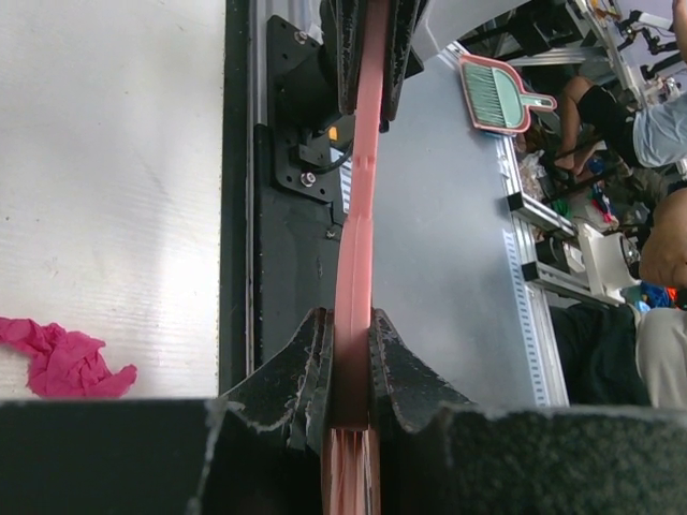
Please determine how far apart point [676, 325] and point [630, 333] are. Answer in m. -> 0.089
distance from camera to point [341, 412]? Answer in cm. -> 11.2
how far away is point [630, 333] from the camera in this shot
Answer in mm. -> 972
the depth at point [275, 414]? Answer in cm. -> 6.9
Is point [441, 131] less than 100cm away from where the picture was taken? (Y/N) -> Y
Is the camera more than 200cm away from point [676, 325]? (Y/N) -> N
